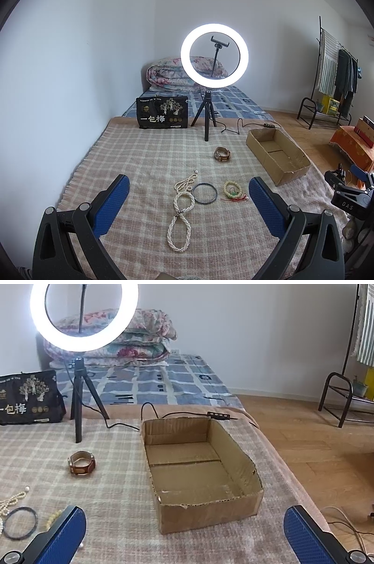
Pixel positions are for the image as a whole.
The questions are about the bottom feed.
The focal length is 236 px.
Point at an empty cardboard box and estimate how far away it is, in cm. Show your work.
Position in the image: (201, 468)
Opposite edges: (151, 478), (250, 458)
Size in pixels = √((250 − 151)² + (478 − 458)²) = 101 px
True size ≈ 18.7 cm
Depth = focal length × true size / size in pixels = 236 × 18.7 / 101 = 43.7 cm
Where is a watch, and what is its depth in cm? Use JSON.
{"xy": [82, 463], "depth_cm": 45.6}
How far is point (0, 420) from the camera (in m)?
0.552
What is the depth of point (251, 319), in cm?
161.6
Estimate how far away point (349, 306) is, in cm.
152.8
